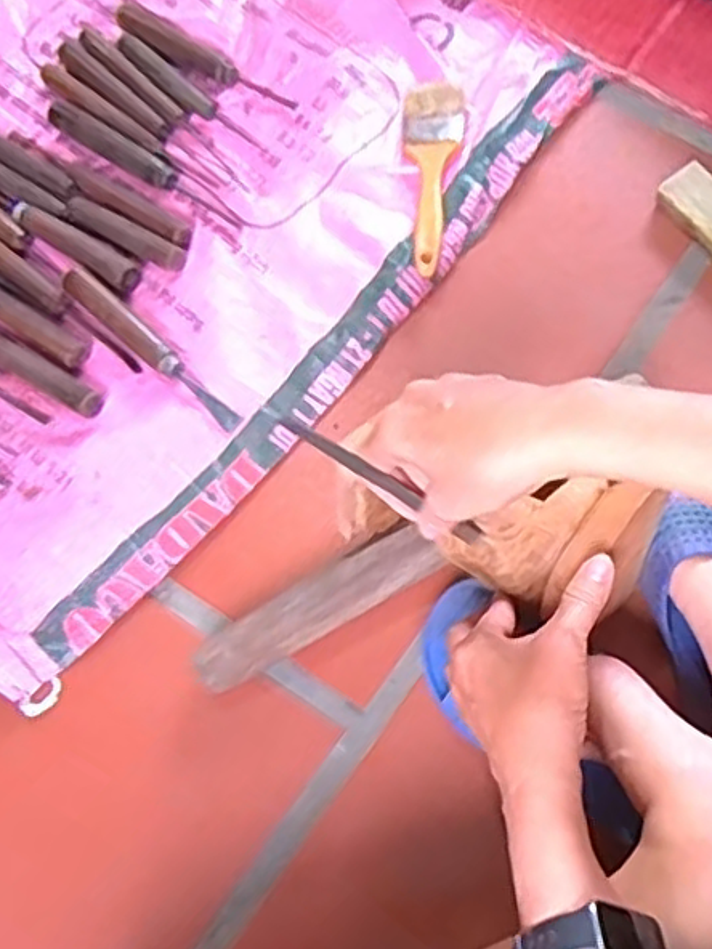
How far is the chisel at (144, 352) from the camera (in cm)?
64.2
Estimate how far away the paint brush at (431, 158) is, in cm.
68.3
